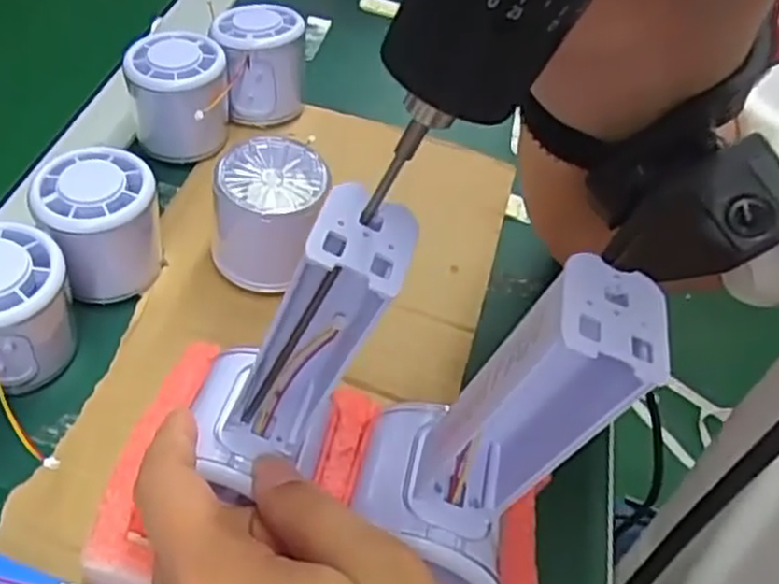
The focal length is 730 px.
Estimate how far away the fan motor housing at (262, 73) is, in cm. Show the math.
Edge pixels: (257, 3), (257, 127)
True span ≈ 7.9 cm
Apparent span = 127 - 3 = 124 px
Depth = focal length × true span / apparent span = 730 × 7.9 / 124 = 46.5 cm
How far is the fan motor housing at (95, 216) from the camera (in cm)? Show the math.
Edge pixels: (94, 146), (94, 304)
True span ≈ 7.7 cm
Apparent span = 304 - 146 = 158 px
Depth = focal length × true span / apparent span = 730 × 7.7 / 158 = 35.6 cm
